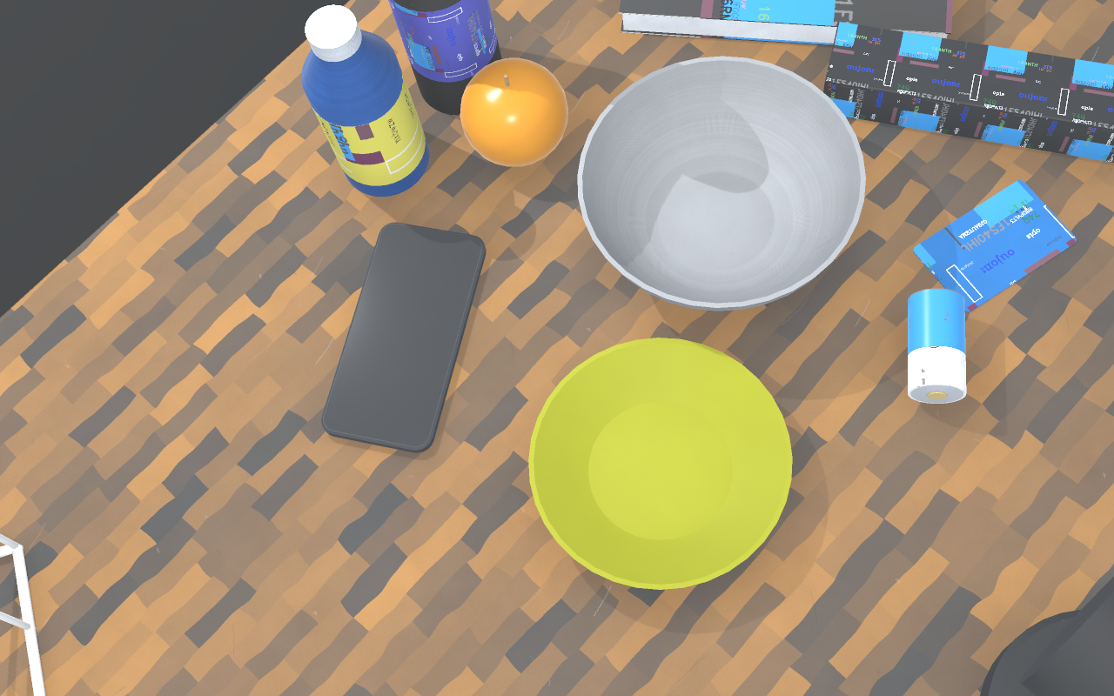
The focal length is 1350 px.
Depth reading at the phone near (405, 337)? Approx. 84 cm.
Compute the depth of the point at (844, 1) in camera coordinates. Approx. 89 cm.
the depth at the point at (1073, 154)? Approx. 85 cm.
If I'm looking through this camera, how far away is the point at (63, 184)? Approx. 124 cm.
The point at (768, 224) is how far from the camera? Approx. 85 cm.
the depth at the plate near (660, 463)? Approx. 80 cm.
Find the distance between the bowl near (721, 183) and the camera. Approx. 87 cm.
